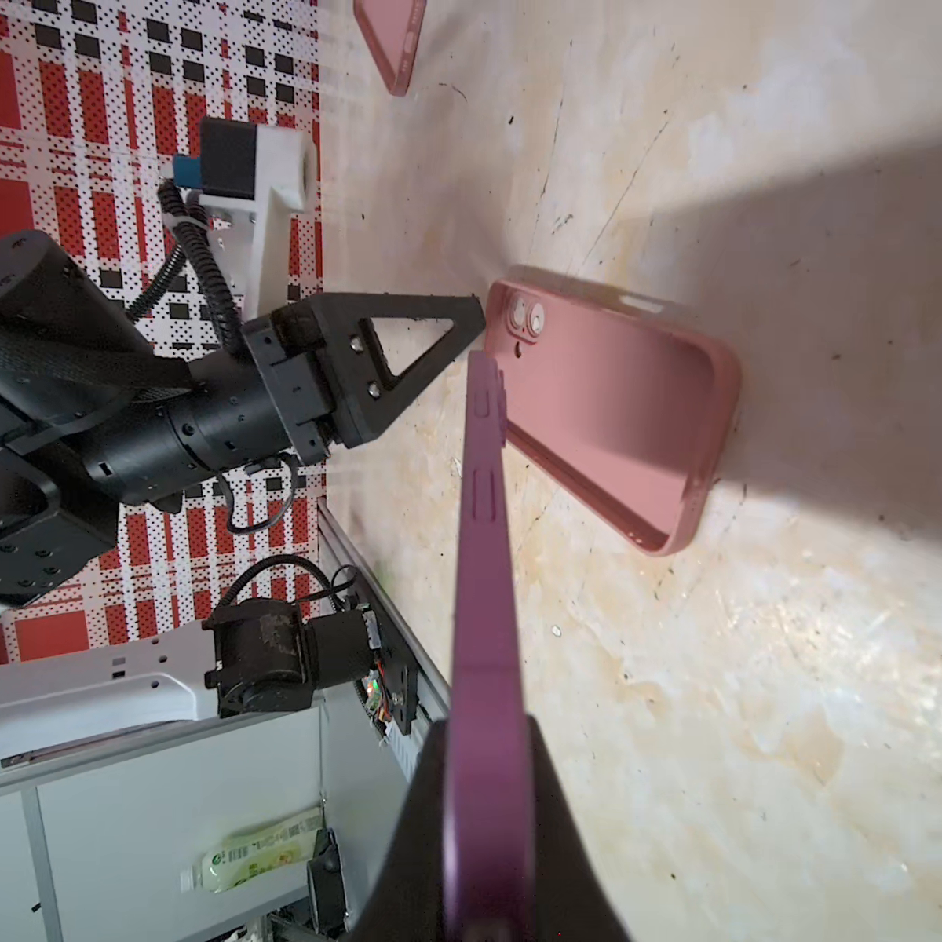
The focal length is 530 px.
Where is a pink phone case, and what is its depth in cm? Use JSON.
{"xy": [622, 390], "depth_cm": 20.9}
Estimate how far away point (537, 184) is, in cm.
25.1
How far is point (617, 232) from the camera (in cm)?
20.6
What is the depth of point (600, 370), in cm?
22.0
